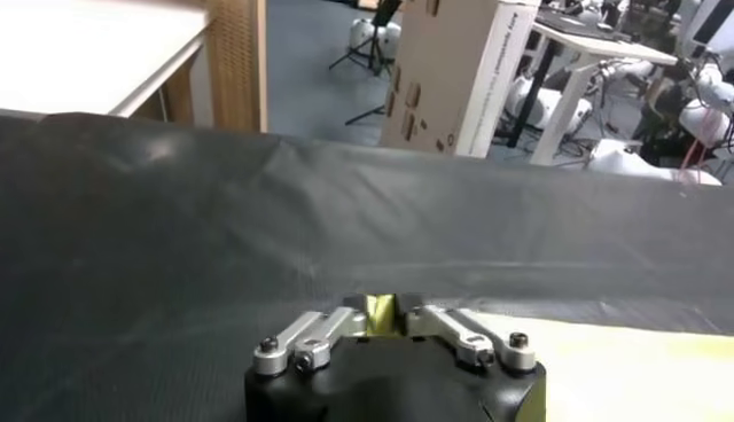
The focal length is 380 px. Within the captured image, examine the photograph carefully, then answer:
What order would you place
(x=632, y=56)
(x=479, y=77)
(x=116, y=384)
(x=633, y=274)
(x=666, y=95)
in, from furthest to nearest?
(x=666, y=95)
(x=632, y=56)
(x=479, y=77)
(x=633, y=274)
(x=116, y=384)

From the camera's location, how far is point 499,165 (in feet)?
1.304

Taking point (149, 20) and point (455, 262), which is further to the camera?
point (149, 20)

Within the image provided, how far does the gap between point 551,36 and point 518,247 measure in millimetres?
1173

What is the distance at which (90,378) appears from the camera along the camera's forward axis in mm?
170

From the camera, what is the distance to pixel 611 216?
0.356m

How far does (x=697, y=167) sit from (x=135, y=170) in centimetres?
231.2

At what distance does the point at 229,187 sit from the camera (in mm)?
296

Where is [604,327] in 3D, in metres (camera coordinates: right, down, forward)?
(0.155, 0.075, 0.243)

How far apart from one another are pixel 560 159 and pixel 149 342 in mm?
2586

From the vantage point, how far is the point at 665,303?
0.892 feet

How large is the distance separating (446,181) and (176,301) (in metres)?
0.245

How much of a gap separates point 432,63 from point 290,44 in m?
2.562

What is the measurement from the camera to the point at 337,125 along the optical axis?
89.25 inches

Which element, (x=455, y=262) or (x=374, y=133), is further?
(x=374, y=133)

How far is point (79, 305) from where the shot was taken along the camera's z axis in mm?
197

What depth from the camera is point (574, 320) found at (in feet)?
0.804

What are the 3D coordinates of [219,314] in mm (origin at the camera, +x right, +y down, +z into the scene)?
(-82, 57, 207)

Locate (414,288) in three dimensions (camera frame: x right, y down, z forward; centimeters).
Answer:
(3.0, 4.9, 24.5)

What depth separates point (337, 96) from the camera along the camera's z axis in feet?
8.578

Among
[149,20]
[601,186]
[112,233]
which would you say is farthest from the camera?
[149,20]

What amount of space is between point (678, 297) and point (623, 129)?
11.188 ft

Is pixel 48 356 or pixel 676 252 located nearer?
pixel 48 356
